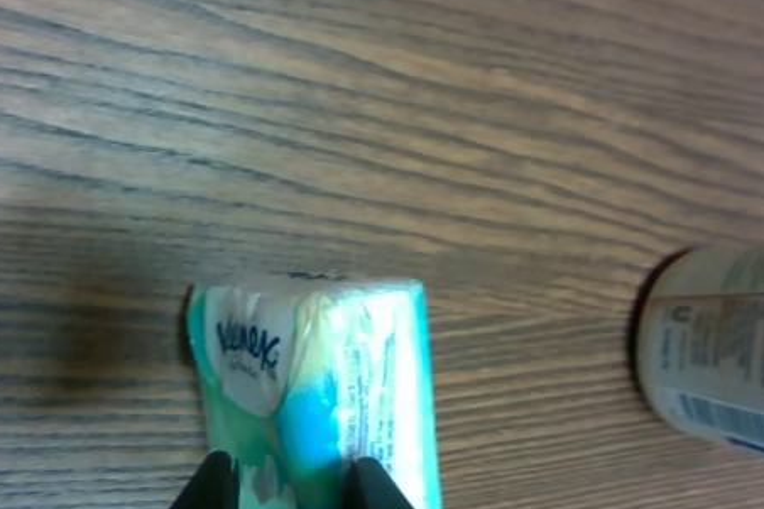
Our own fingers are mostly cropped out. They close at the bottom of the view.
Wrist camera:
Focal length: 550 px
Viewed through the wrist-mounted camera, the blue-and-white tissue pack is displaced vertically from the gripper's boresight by 25 mm up.
